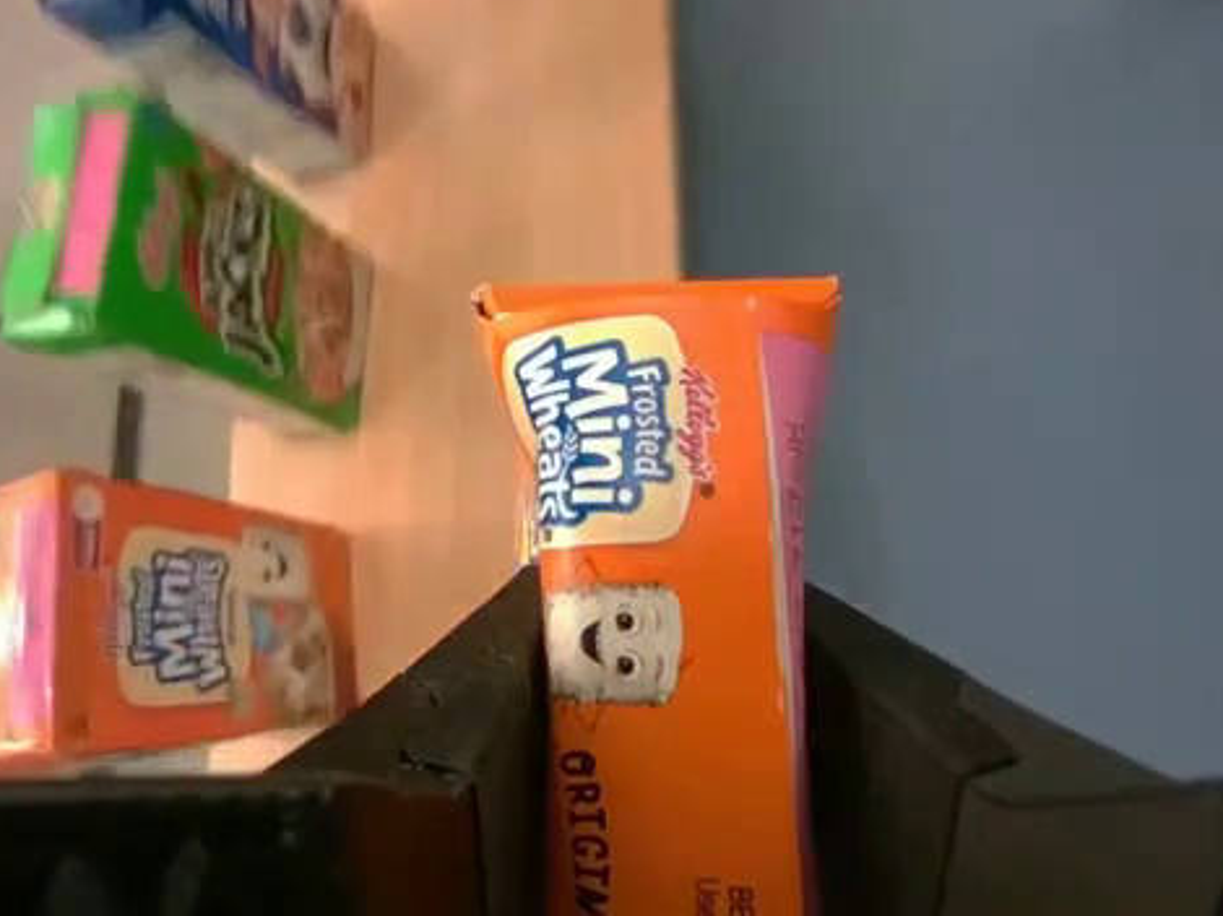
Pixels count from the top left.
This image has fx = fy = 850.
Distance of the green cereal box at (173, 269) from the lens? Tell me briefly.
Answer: Its depth is about 0.247 m.
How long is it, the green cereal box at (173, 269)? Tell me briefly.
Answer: 0.123 m end to end.
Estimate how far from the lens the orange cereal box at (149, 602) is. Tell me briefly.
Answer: I'd say 0.234 m.
